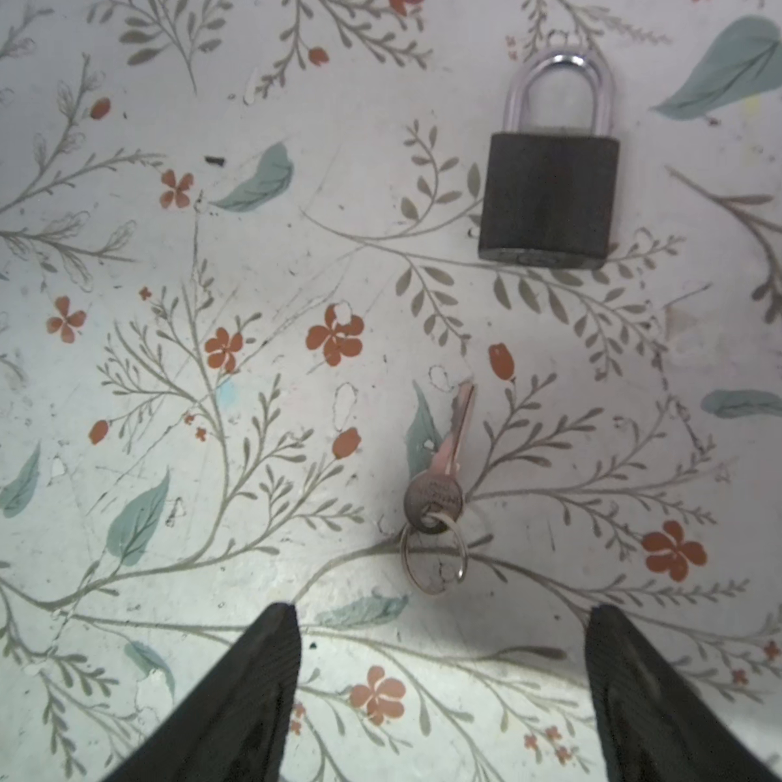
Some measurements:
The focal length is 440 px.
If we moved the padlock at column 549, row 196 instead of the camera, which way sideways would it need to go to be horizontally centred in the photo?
left
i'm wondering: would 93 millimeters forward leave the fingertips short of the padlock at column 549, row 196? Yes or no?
no
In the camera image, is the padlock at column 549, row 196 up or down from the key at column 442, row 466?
up
